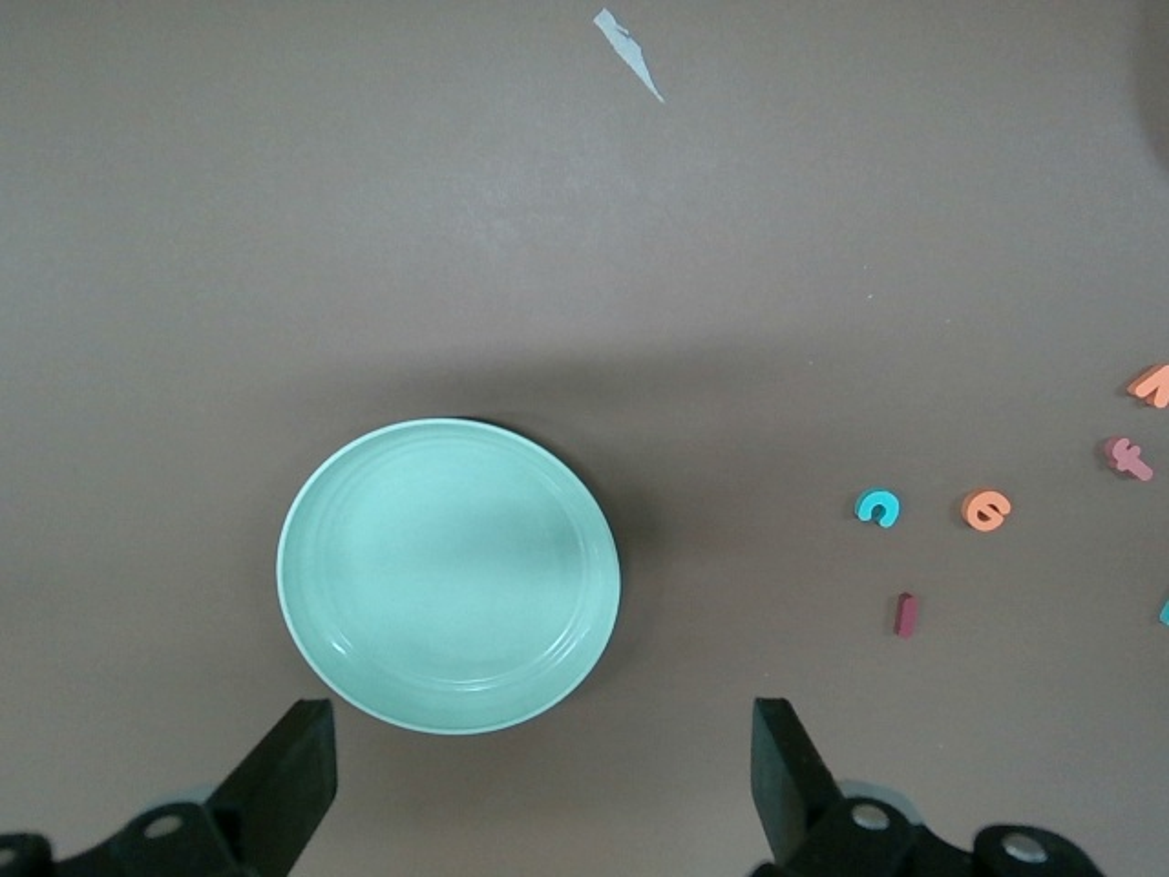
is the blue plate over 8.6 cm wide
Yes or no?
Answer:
yes
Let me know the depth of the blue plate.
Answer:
43.0 cm
